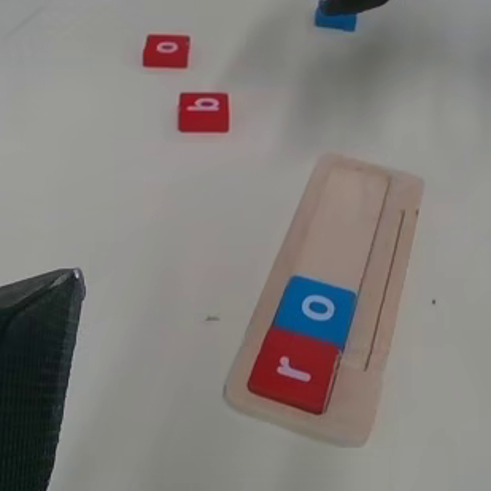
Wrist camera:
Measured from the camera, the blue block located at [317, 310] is 11.5 in away.
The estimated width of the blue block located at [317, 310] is 1.4 in.
